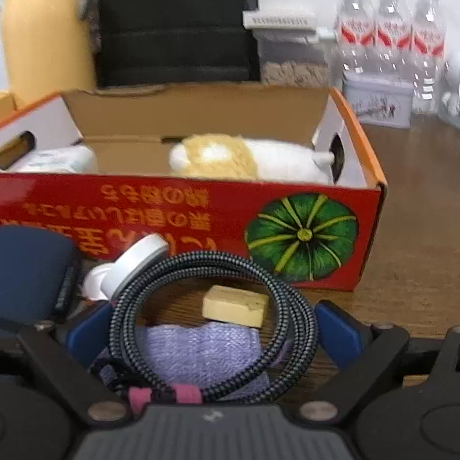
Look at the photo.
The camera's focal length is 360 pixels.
Prompt: Reading this photo left to right like a line of text, which comes first, the white lid or the plush toy? Format: JSON
Response: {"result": "the white lid"}

Prompt: Suppose you tipped the photo onto its side so its top edge faced right. Which of the plush toy or the white lid would sit nearer the left edge? Format: JSON
Response: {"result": "the white lid"}

Prompt: After turning this image a quarter turn clockwise, is the yellow block located at (235,304) below or above the white lid? Format: JSON
Response: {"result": "below"}

Prompt: To touch the plush toy, would the camera have to travel farther than the white lid is from it? Format: JSON
Response: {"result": "yes"}

Prompt: After turning the picture upside down, would the plush toy end up nearer the top edge than the yellow block located at (235,304)? Format: JSON
Response: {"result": "no"}

